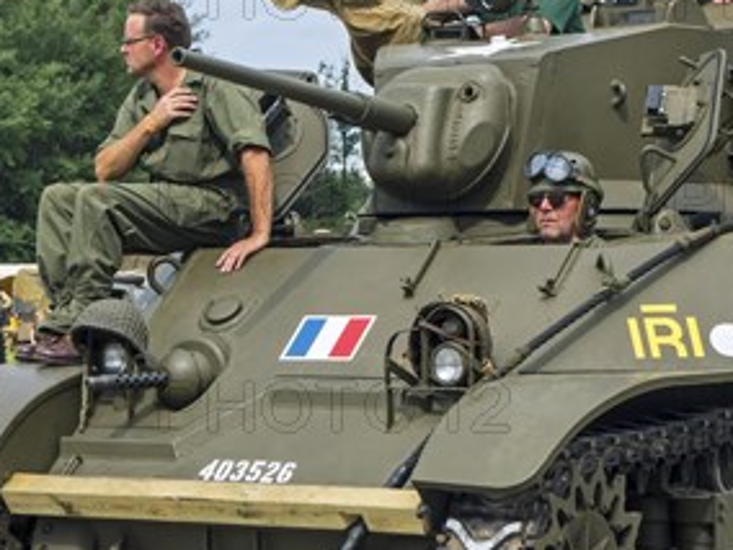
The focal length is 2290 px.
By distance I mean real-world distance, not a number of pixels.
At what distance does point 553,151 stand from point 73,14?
5606 cm

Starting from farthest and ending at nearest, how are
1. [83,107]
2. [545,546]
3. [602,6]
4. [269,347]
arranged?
1. [83,107]
2. [602,6]
3. [269,347]
4. [545,546]

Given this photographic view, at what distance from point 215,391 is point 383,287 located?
81 cm

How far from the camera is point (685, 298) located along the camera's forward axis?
8.57 m

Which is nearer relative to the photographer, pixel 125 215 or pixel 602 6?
pixel 125 215

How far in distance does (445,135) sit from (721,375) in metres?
2.01

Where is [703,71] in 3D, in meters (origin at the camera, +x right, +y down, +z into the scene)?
(1.47, -0.89, 9.98)

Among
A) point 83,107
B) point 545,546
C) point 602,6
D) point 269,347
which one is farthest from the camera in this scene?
point 83,107

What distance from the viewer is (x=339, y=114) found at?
9581mm

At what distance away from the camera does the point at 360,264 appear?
9.54 meters

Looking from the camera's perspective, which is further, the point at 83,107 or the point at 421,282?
the point at 83,107

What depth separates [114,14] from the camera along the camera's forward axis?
6526 centimetres

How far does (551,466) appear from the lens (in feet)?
24.7

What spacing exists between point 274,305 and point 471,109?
122 centimetres

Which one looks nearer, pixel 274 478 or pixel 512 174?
pixel 274 478

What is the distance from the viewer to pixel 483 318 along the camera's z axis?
27.2 feet

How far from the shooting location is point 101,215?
946cm

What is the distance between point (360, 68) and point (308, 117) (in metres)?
1.56

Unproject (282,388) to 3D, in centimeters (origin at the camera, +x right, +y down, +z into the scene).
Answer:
(-32, 44, 889)

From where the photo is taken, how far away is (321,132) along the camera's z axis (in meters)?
10.4

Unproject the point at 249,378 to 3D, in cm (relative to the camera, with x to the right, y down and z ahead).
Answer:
(-46, 41, 910)

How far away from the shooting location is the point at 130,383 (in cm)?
904

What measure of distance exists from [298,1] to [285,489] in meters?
3.92
